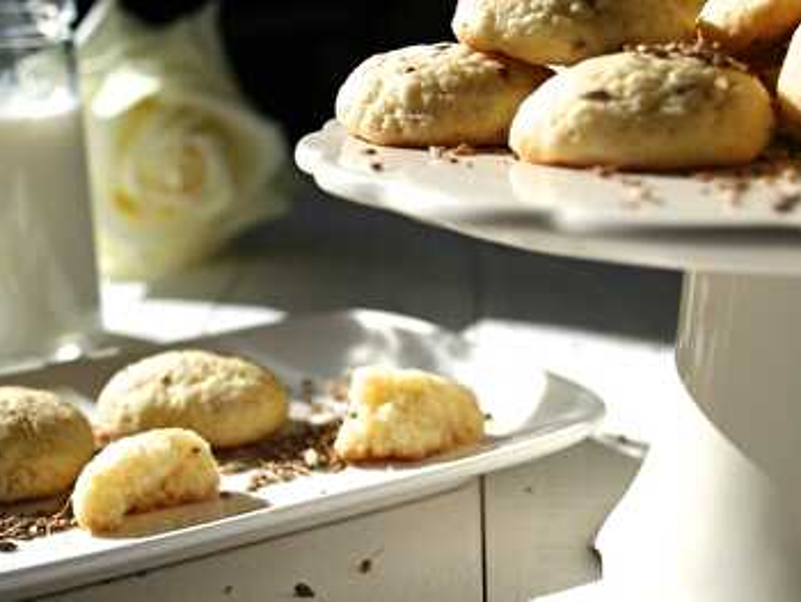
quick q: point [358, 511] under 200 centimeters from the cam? yes
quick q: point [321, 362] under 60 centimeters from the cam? no
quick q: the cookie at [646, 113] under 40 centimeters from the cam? no
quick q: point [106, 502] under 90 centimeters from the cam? yes
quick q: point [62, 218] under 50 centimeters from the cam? no
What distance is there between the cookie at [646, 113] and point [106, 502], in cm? 17.3 centimeters
